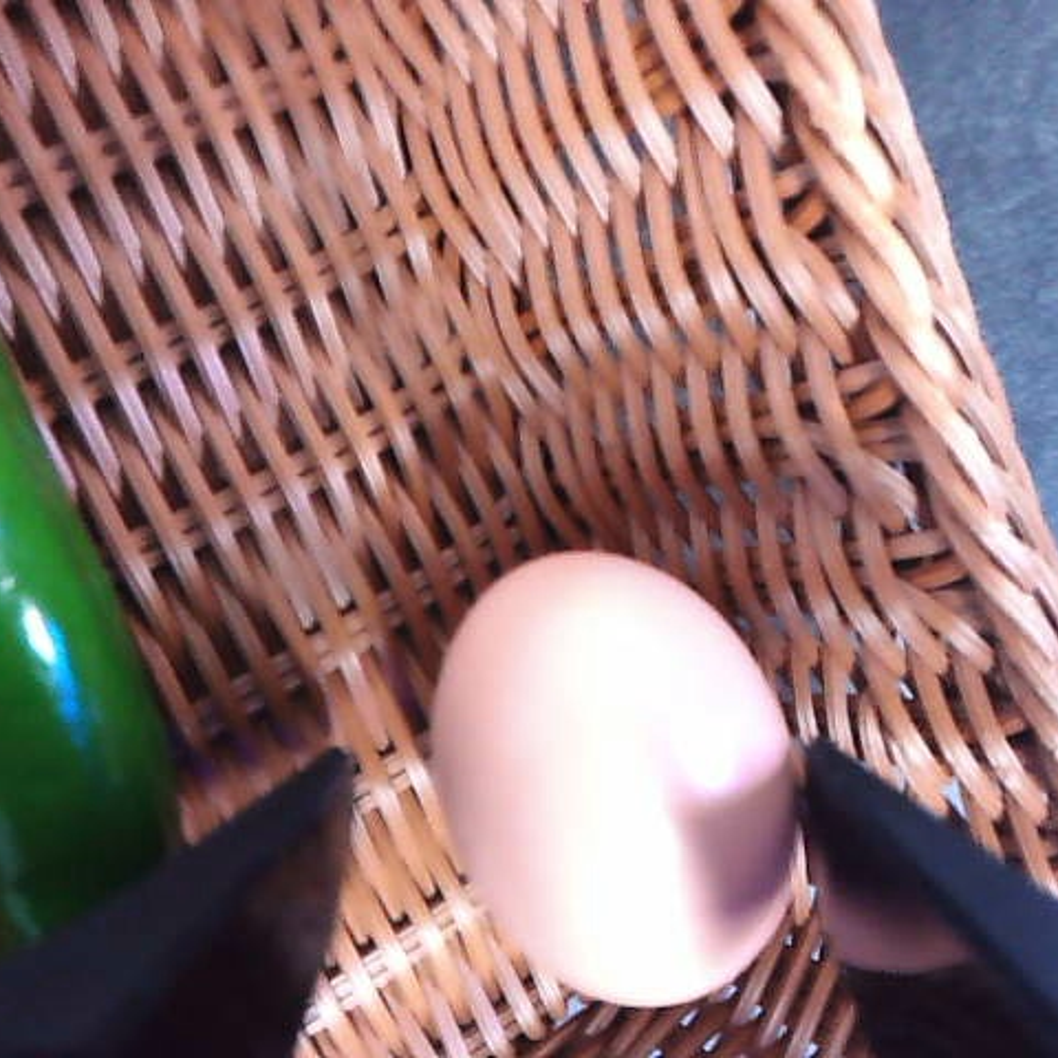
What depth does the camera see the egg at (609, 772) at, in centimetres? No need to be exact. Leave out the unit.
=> 11
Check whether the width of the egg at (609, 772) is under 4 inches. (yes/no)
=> yes
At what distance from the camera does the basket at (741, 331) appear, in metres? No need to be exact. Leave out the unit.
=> 0.12
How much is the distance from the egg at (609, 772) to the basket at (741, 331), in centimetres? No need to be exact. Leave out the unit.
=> 5
